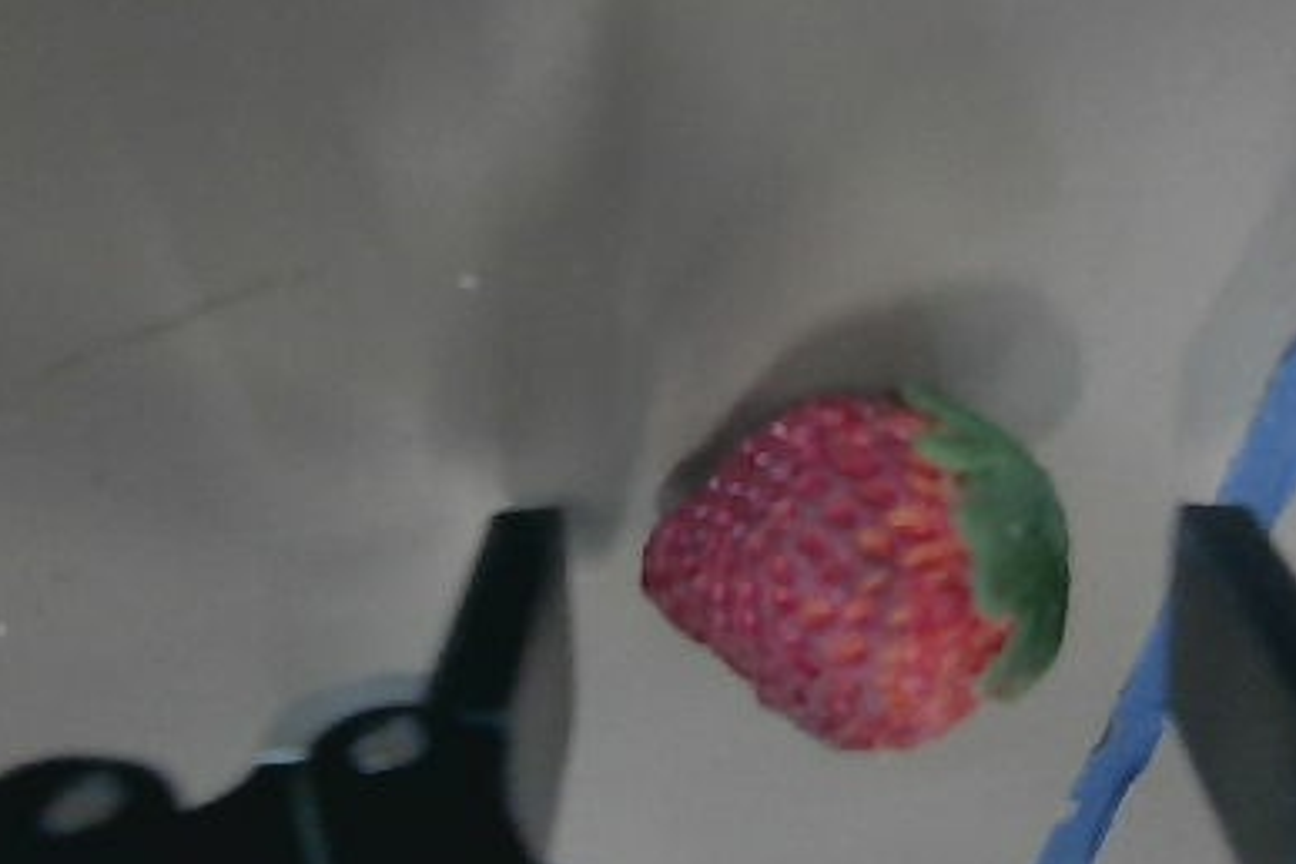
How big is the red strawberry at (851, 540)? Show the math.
Actual span ≈ 3.1 cm
Edge pixels: (750, 434), (1003, 698)
Span in the image = sqrt((1003 - 750)^2 + (698 - 434)^2) = 366 px
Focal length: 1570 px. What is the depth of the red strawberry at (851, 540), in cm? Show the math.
Depth = focal length * actual span / span in the image = 1570 * 3.1 / 366 = 13.3 cm
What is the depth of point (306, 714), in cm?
16.7
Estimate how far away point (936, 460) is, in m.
0.13
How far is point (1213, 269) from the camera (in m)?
0.15
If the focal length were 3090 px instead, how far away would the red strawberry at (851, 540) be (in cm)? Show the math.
Depth = focal length * actual span / span in the image = 3090 * 3.1 / 366 = 26.2 cm
